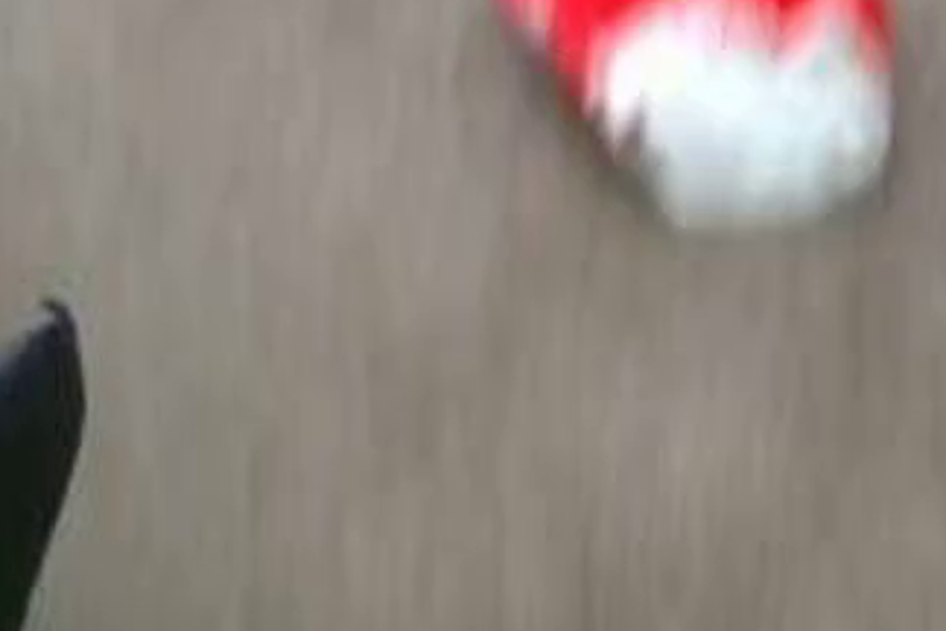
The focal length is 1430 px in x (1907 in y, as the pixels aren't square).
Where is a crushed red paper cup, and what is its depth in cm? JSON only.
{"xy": [708, 16], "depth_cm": 55.7}
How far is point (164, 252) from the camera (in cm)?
53.2
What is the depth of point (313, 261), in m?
0.536
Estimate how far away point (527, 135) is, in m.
0.580
